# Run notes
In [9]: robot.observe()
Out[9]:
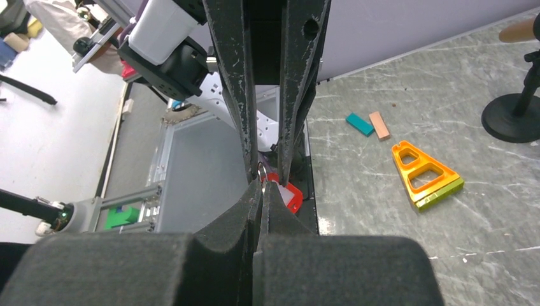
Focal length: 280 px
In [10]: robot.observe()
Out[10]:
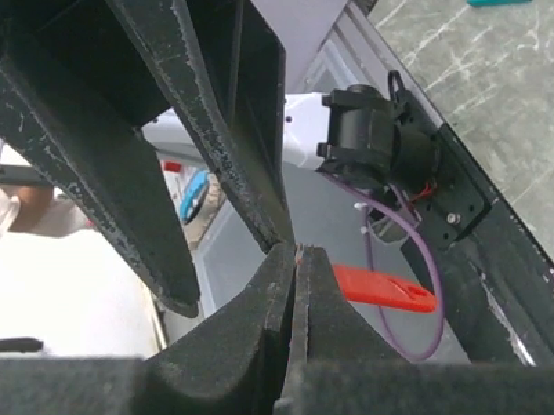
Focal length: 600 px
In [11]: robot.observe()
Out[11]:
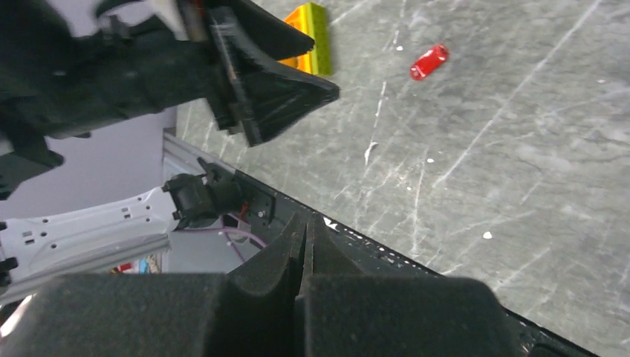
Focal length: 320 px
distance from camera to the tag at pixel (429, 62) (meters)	0.374
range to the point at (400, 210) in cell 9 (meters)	0.562
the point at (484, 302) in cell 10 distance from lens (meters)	0.546
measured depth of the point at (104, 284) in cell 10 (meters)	3.157
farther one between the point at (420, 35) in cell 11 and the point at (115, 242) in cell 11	point at (115, 242) in cell 11
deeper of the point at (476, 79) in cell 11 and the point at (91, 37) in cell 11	point at (476, 79) in cell 11
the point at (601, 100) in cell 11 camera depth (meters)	0.289
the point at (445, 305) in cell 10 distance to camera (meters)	0.584
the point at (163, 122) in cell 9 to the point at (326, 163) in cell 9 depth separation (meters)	0.388
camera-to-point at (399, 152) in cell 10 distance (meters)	0.585
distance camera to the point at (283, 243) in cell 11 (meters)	0.101
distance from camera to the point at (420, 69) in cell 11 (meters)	0.382
